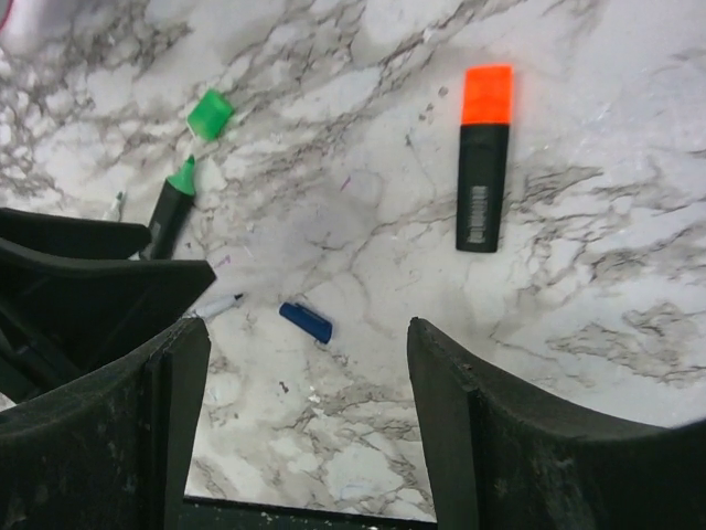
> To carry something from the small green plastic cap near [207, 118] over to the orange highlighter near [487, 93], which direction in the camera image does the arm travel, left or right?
right
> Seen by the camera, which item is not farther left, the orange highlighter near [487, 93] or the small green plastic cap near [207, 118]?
the orange highlighter
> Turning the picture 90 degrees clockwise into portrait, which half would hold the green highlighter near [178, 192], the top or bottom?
top
